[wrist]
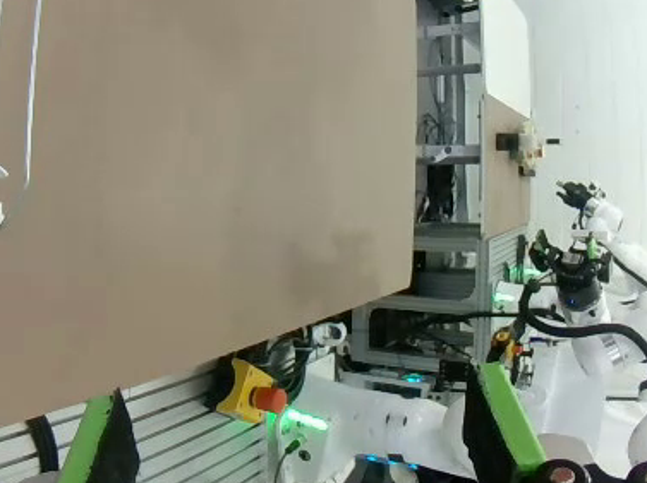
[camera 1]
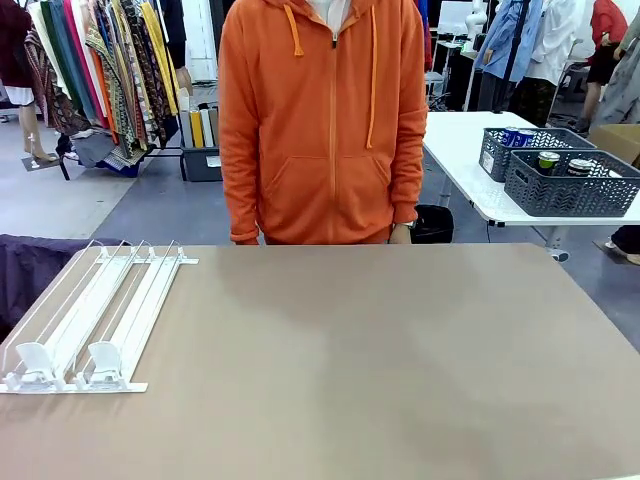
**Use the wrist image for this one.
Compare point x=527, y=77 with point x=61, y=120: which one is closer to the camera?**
point x=61, y=120

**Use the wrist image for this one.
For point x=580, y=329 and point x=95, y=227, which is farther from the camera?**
point x=580, y=329

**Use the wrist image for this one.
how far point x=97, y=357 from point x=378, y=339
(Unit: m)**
2.902m

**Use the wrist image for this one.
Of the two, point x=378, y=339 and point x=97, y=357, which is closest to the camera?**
point x=97, y=357

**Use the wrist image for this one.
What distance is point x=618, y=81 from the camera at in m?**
3.746m

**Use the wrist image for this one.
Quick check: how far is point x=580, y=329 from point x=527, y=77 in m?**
3.074m

